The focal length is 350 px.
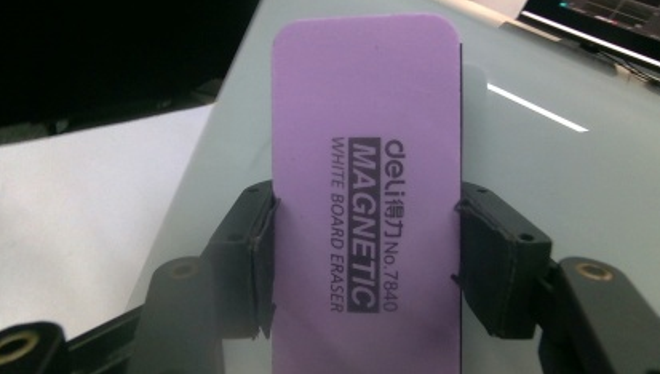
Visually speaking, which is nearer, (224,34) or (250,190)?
(250,190)

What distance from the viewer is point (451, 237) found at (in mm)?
88

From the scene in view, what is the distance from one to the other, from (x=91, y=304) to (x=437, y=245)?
0.302 metres

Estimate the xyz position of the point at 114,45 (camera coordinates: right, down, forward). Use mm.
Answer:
(-748, -491, 1197)

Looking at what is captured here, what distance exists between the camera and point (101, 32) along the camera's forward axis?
113.2cm

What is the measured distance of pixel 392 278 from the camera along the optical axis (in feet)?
0.292

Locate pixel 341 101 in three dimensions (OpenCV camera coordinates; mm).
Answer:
(3, -22, 90)

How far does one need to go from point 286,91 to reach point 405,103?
0.031 metres

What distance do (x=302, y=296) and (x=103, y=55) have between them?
1.437m

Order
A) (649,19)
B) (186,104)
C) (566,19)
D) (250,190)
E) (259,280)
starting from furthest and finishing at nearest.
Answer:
(186,104)
(566,19)
(649,19)
(250,190)
(259,280)

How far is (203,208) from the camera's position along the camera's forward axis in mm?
174

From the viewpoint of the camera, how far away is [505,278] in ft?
0.232

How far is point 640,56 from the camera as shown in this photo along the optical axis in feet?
4.284

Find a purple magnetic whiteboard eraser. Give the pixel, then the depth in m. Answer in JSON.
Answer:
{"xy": [365, 192], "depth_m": 0.089}

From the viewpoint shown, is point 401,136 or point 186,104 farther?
point 186,104

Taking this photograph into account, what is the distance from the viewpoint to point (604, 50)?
4.458 ft

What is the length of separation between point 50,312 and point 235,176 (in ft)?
0.744

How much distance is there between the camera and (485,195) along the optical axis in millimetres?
89
